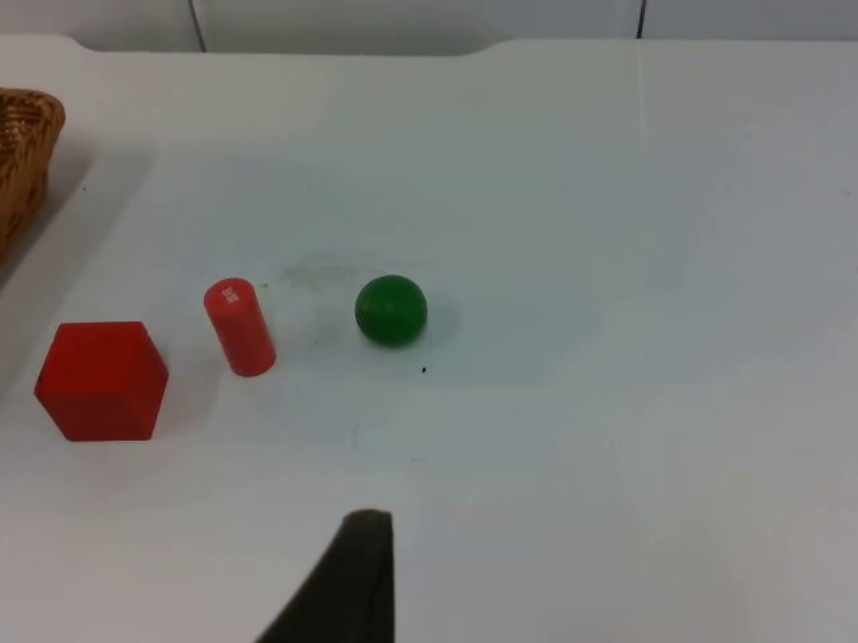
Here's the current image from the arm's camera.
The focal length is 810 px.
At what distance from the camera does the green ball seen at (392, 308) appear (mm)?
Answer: Approximately 492 mm
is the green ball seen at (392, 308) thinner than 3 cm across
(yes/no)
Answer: No
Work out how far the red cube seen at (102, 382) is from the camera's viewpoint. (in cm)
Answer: Approximately 44.3 cm
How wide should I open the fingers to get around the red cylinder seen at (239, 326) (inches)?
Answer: Approximately 1.1 in
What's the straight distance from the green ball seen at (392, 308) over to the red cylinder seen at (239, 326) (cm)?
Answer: Approximately 9.0 cm
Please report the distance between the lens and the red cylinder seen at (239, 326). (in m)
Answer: Approximately 0.470 m
